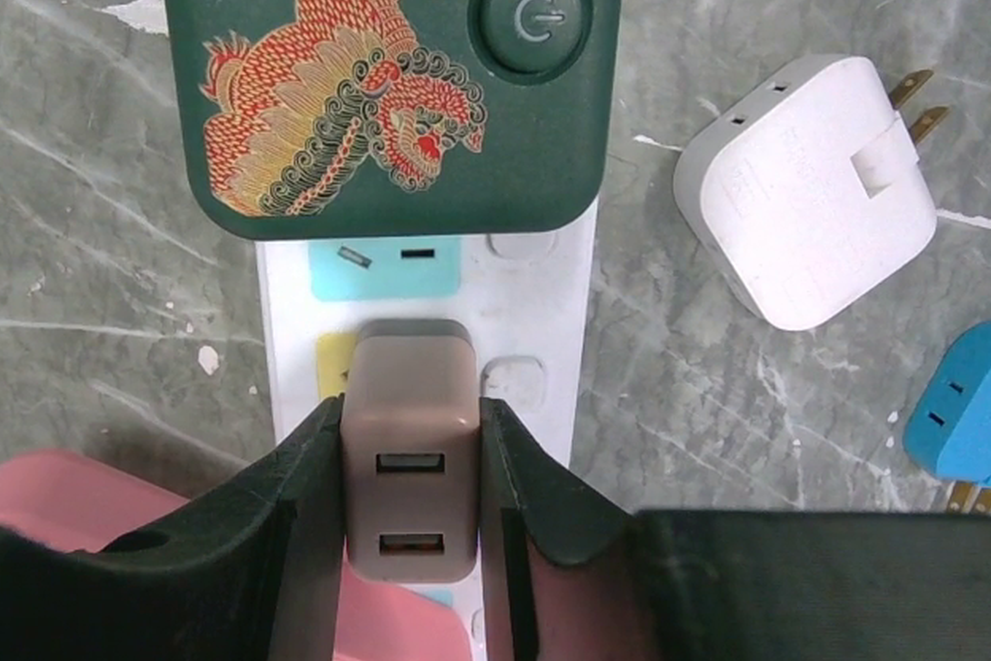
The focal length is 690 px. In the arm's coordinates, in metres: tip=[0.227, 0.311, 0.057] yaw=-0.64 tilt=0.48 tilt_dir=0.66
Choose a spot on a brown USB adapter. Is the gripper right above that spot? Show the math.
Brown USB adapter: at (410, 404)
Going straight down, the gripper lands at: (417, 416)
Gap right in the image ≈ -0.002 m
Gap up in the image ≈ 0.015 m
Image right, in the arm's axes = (cos(yaw), sin(yaw)) = (cos(-0.64), sin(-0.64)) = (0.802, -0.597)
Image up, in the arm's axes = (-sin(yaw), cos(yaw)) = (0.597, 0.802)
Move = gap right × image right + gap up × image up = -0.002 × (0.802, -0.597) + 0.015 × (0.597, 0.802) = (0.007, 0.013) m
Goal = tip + move = (0.227, 0.311) + (0.007, 0.013) = (0.234, 0.324) m
Distance to move = √(0.007² + 0.013²) = 0.015 m
Lined up (within 0.02 m)? 0.015 < 0.02, so yes
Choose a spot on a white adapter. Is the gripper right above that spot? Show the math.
White adapter: at (804, 199)
Going straight down, the gripper lands at: (417, 416)
Gap right in the image ≈ 0.106 m
Gap up in the image ≈ 0.037 m
Image right, in the arm's axes = (cos(yaw), sin(yaw)) = (cos(-0.64), sin(-0.64)) = (0.802, -0.597)
Image up, in the arm's axes = (-sin(yaw), cos(yaw)) = (0.597, 0.802)
Move = gap right × image right + gap up × image up = 0.106 × (0.802, -0.597) + 0.037 × (0.597, 0.802) = (0.107, -0.034) m
Goal = tip + move = (0.227, 0.311) + (0.107, -0.034) = (0.334, 0.277) m
Distance to move = √(0.107² + (-0.034)²) = 0.112 m
Lined up (within 0.02 m)? 0.112 ≥ 0.02, so no
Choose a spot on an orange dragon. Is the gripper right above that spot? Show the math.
Orange dragon: at (335, 94)
Going straight down, the gripper lands at: (417, 416)
Gap right in the image ≈ -0.012 m
Gap up in the image ≈ 0.070 m
Image right, in the arm's axes = (cos(yaw), sin(yaw)) = (cos(-0.64), sin(-0.64)) = (0.802, -0.597)
Image up, in the arm's axes = (-sin(yaw), cos(yaw)) = (0.597, 0.802)
Move = gap right × image right + gap up × image up = -0.012 × (0.802, -0.597) + 0.070 × (0.597, 0.802) = (0.032, 0.063) m
Goal = tip + move = (0.227, 0.311) + (0.032, 0.063) = (0.259, 0.374) m
Distance to move = √(0.032² + 0.063²) = 0.071 m
Lined up (within 0.02 m)? 0.071 ≥ 0.02, so no
